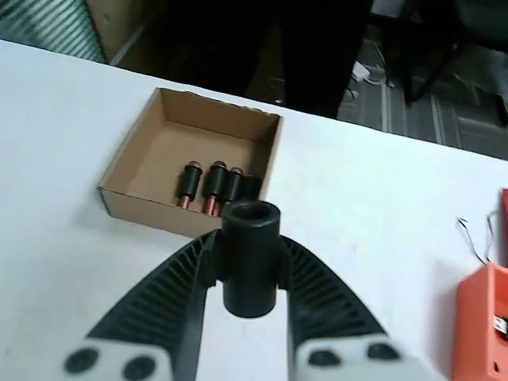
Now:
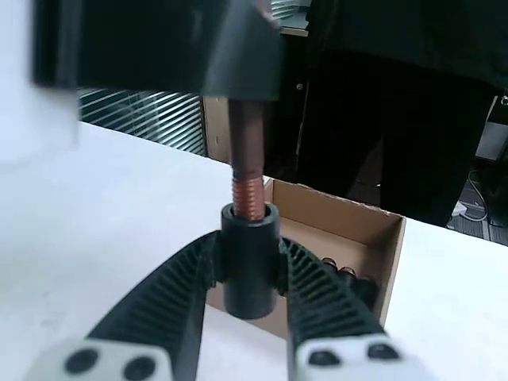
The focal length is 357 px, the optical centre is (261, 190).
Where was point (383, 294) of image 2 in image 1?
[260, 191]
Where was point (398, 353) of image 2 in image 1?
on the gripper
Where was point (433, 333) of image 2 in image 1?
[303, 211]
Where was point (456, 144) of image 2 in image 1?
[348, 18]
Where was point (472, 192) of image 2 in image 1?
[375, 54]
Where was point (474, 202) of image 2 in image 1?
[376, 64]
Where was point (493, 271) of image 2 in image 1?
[356, 152]
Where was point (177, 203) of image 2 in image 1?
[63, 119]
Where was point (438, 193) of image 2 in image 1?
[333, 69]
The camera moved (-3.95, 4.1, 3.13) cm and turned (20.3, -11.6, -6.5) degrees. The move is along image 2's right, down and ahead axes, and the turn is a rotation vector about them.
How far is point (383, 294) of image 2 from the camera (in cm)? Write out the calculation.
Same point in image 1: (260, 191)
Lens distortion: small
Corrected for the turn = (260, 191) rotated by (-20.3, 11.6, 6.5) degrees = (329, 329)
Parallax in x = 329 - 383 = -54 px
Pixels from centre = 329 - 261 = 68 px
Depth = (focal length * move right - pixels from centre * move ahead) / parallax = (357 * (-3.95) - 68 * 3.13) / (-54) = (-1410.15 - 212.84) / (-54) = -1622.99 / (-54) = 30.1 cm
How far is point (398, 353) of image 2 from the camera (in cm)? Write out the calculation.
Same point in image 1: it moves with the camera, so can't triangulate
Depth ~ 7.7 cm
